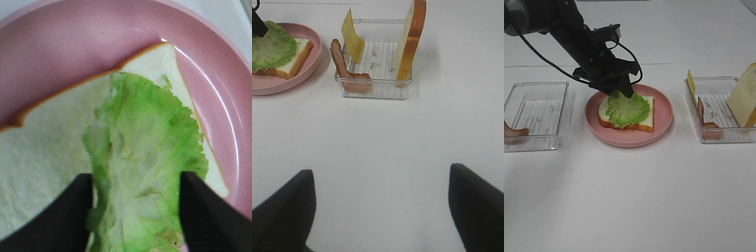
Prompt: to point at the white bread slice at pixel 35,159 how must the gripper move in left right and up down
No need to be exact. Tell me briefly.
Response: Approximately 48 mm left and 1 mm up.

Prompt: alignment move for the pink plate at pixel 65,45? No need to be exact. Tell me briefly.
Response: Correction is 39 mm left and 50 mm up.

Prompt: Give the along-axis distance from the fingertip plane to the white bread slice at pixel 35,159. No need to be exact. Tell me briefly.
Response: 28 mm along the approach axis.

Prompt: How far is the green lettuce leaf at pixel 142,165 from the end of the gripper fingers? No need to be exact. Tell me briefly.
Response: About 46 mm.

